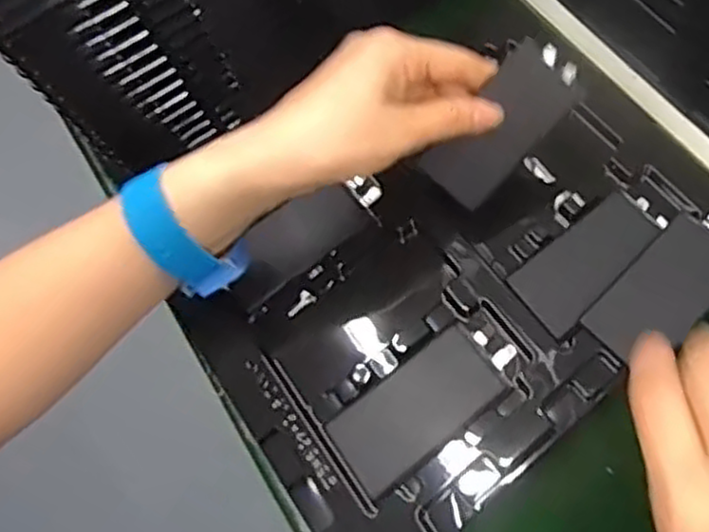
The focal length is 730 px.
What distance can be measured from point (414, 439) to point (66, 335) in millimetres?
169

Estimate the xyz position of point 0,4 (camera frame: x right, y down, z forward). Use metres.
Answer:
(-0.158, -0.119, 0.339)

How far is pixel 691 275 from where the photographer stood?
1.190 ft

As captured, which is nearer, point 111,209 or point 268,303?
point 111,209

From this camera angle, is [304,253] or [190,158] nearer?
[190,158]

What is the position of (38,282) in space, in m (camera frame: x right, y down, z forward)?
(-0.136, 0.004, 0.347)

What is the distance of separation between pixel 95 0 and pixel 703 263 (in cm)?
32.8

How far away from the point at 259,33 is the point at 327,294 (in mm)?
158

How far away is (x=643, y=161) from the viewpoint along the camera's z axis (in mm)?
395

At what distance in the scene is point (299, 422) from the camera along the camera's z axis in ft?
1.27

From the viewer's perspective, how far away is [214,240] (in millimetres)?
352

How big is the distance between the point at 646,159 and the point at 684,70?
61mm

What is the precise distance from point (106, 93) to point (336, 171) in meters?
0.15

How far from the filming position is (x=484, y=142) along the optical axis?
1.243 feet

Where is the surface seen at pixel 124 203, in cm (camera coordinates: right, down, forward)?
(-10.0, -3.0, 34.1)

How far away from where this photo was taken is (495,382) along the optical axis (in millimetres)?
377

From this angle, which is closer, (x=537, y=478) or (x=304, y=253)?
(x=537, y=478)

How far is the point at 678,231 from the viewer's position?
0.37 metres

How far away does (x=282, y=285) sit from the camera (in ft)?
1.37

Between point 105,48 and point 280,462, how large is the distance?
0.737ft

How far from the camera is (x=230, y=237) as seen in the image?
360 millimetres
